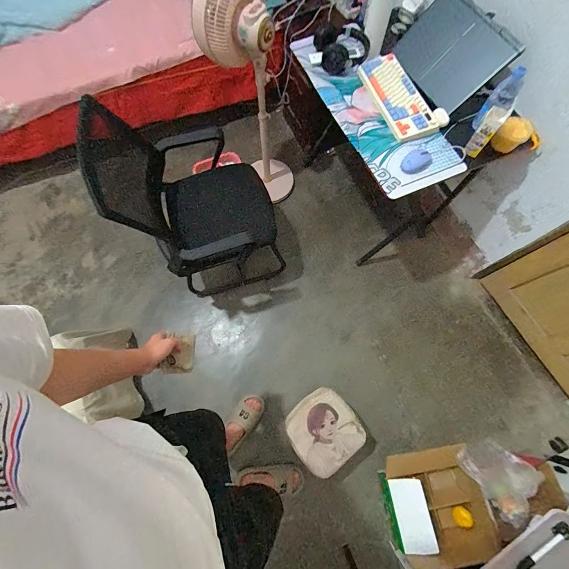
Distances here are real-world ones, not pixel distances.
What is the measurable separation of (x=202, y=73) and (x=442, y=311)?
171.3 centimetres

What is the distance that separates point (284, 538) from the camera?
125.1 cm

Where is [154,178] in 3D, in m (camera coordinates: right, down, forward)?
(-0.718, -0.586, 1.641)

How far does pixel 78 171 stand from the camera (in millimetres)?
1594

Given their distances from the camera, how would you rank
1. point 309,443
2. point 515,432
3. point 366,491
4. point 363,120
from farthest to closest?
point 515,432 > point 366,491 > point 309,443 > point 363,120

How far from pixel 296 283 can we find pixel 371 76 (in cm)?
96.1

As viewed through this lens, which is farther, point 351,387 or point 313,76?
point 351,387

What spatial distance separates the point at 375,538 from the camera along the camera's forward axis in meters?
1.293

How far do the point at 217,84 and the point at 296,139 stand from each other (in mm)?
500

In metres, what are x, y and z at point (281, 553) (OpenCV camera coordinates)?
(-0.014, 1.108, 1.219)

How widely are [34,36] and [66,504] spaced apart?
1.969 metres

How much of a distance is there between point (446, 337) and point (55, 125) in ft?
7.214

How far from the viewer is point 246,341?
1.565m

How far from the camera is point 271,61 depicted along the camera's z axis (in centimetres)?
148.8

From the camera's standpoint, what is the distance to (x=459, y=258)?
1510 mm

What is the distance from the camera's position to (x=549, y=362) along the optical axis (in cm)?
139.5

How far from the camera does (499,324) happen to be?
1.504 m

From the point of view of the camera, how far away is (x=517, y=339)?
1.480m

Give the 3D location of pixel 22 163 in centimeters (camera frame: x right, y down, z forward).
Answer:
(-129.8, -59.7, 146.6)

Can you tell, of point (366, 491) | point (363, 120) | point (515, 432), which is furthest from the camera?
point (515, 432)

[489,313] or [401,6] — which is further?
[489,313]

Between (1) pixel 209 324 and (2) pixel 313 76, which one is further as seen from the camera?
(1) pixel 209 324

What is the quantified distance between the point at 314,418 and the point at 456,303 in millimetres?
955
